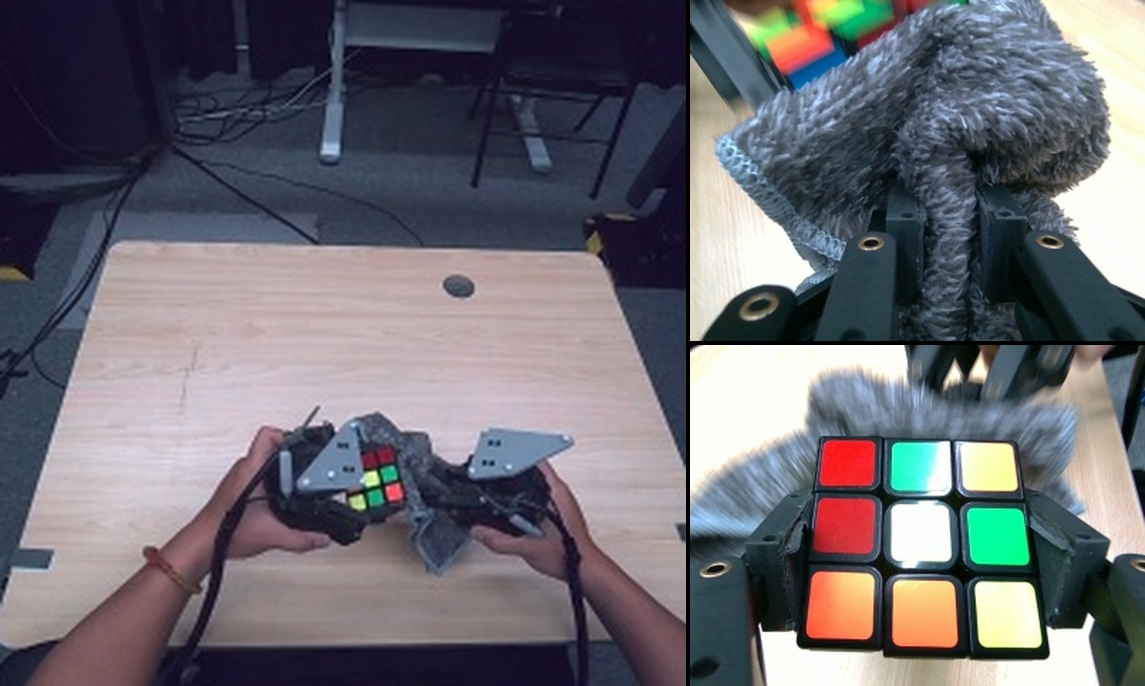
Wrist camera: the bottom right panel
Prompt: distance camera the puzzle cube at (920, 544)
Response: Roughly 8.8 centimeters

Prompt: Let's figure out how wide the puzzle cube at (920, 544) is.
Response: Roughly 6.4 centimeters

